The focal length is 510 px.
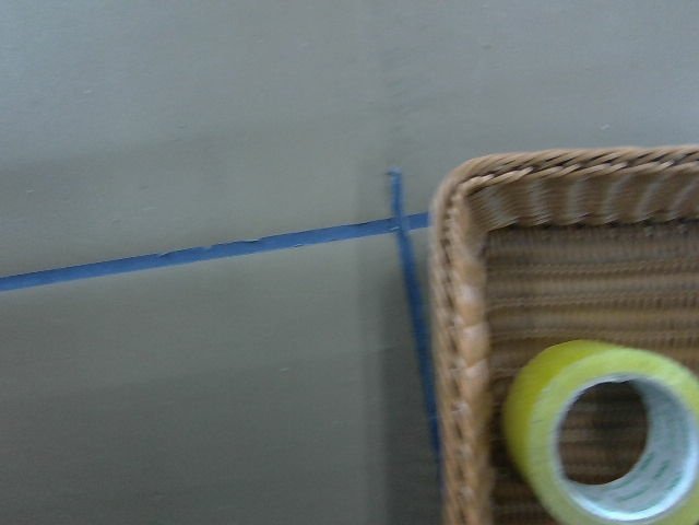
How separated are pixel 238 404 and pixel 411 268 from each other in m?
0.15

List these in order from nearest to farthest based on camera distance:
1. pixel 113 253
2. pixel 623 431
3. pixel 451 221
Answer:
pixel 451 221
pixel 623 431
pixel 113 253

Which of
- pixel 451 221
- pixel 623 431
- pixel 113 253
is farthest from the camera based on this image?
pixel 113 253

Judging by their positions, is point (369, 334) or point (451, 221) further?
point (369, 334)

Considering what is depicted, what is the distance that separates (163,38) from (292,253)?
0.582 ft

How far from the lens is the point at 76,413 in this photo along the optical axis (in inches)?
14.05

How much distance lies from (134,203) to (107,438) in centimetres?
16.5

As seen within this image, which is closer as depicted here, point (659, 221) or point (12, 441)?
point (659, 221)

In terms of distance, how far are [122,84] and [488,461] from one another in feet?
1.16

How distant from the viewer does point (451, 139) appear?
34.3 cm

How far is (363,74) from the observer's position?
1.141 feet

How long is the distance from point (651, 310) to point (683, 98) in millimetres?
142

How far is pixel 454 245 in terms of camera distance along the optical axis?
0.915 feet

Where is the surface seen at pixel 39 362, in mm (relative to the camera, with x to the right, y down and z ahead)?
(-220, 69, 359)

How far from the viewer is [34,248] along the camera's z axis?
361 mm

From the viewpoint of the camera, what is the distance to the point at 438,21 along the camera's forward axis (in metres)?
0.34

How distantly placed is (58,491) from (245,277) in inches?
7.95

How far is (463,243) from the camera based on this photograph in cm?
29.2

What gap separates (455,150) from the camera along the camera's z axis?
1.123 feet

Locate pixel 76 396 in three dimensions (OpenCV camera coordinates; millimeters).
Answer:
(-192, 92, 357)

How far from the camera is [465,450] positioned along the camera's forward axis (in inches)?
10.72

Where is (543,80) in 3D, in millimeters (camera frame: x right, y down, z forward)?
(129, -124, 340)

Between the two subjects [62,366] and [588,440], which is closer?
[588,440]
